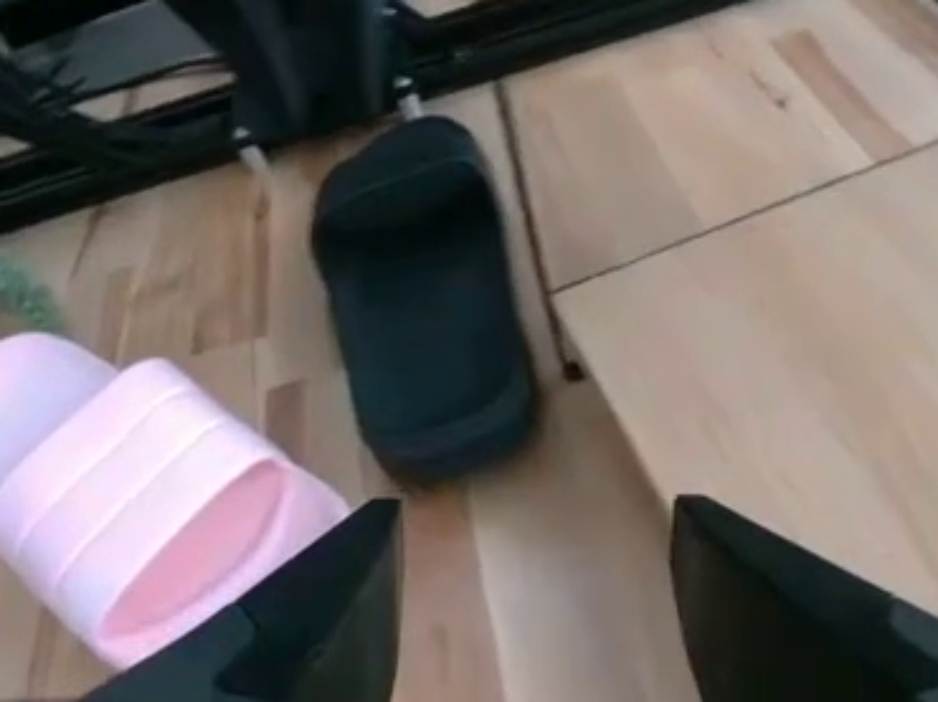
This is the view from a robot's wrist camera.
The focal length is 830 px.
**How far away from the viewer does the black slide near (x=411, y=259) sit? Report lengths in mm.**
The depth is 390 mm.

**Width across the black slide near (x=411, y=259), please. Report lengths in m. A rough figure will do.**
About 0.08 m.

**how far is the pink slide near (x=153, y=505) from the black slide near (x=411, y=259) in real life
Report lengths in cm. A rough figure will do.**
Estimated: 16 cm.

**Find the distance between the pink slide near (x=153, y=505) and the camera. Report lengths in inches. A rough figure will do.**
Around 12 in.

